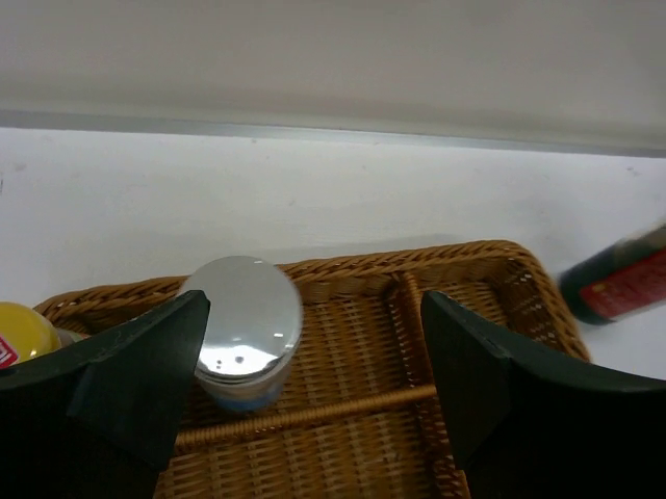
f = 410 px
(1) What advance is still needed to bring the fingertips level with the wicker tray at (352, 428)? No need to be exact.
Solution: 12 mm
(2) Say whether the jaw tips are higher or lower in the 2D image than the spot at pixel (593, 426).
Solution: higher
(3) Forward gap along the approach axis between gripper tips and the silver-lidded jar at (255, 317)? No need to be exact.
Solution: 12 mm
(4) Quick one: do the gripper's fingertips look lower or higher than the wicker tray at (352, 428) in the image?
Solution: higher
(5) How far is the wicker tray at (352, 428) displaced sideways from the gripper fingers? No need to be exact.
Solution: right: 25 mm
